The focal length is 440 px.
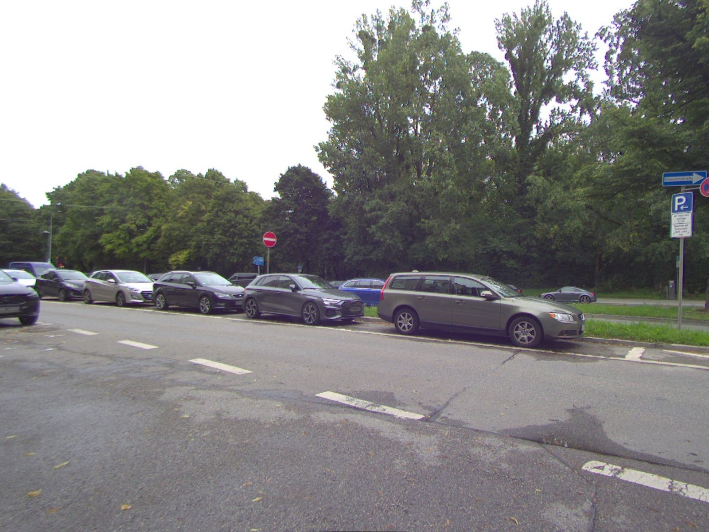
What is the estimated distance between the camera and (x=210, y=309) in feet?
50.1

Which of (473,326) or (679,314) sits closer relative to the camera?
(473,326)

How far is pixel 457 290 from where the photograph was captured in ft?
32.2

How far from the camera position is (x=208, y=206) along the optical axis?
205 ft

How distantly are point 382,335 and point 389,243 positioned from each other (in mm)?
36528

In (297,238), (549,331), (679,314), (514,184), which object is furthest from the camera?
(297,238)

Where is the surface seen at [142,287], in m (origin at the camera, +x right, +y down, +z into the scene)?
(-8.55, 0.86, 17.79)

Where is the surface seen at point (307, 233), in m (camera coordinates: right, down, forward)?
(-5.72, -3.87, 53.93)

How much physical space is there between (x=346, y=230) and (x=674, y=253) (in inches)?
1277

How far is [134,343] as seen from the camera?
835cm

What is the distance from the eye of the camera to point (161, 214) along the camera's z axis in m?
65.6

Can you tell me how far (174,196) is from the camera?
68670 mm

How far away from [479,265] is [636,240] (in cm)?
1463

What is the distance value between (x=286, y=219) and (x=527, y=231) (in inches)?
1086

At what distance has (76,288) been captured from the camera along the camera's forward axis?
20.9 meters

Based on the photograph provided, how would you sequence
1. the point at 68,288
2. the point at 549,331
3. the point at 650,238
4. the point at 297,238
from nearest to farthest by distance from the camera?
the point at 549,331
the point at 68,288
the point at 650,238
the point at 297,238

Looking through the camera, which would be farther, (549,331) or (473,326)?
(473,326)

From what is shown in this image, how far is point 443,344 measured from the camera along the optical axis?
8.64 metres

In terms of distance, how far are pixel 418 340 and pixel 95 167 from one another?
8491 centimetres

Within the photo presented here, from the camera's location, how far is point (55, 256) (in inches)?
3090

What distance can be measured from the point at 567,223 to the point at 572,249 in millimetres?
5711

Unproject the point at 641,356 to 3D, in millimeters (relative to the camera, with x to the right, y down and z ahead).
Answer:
(5103, 1548, 7648)
